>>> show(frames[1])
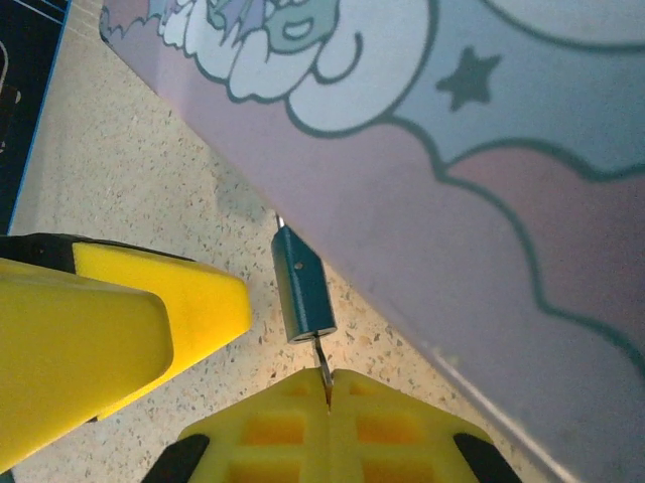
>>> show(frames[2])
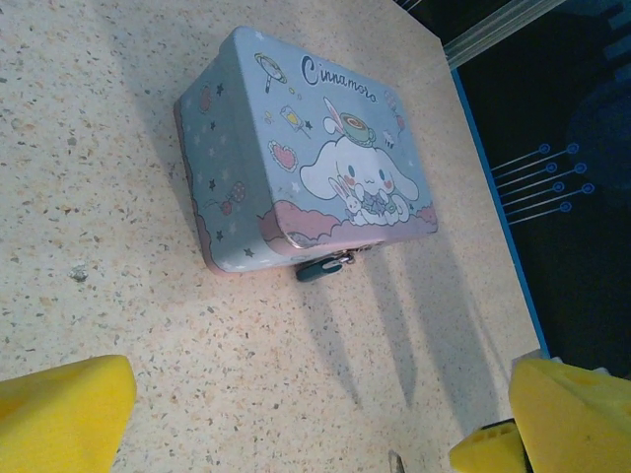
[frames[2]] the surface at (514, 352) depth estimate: 0.535 metres
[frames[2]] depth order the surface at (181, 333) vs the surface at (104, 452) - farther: The surface at (181, 333)
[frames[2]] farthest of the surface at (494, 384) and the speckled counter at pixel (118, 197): The surface at (494, 384)
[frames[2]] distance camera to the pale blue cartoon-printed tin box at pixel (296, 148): 0.210 metres
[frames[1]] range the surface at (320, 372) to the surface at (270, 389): 0.013 metres
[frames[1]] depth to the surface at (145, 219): 0.250 metres
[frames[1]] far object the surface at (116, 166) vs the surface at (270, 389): The surface at (116, 166)
